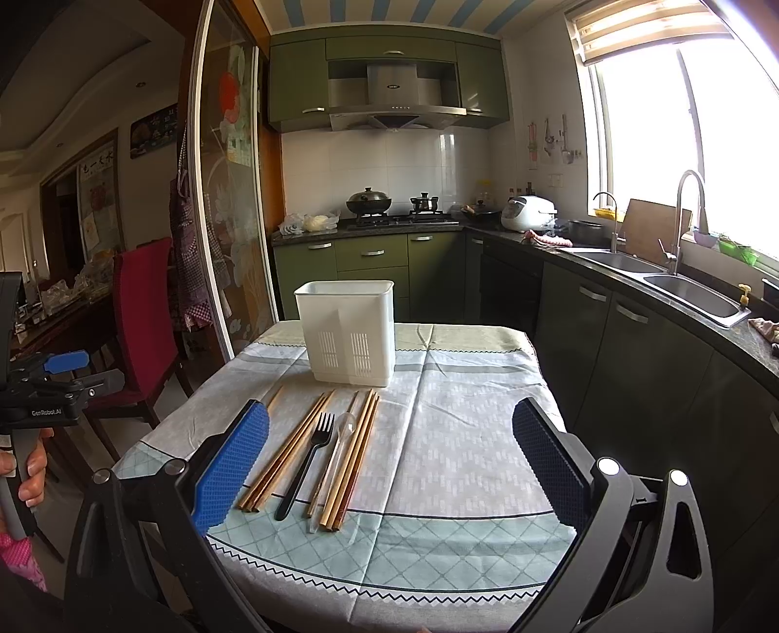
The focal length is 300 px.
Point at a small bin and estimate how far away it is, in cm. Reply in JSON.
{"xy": [347, 319], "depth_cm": 43.0}
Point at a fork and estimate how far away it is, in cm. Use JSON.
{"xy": [320, 438], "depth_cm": 36.7}
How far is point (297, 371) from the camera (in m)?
0.528
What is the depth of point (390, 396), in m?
0.450
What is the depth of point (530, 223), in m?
1.470
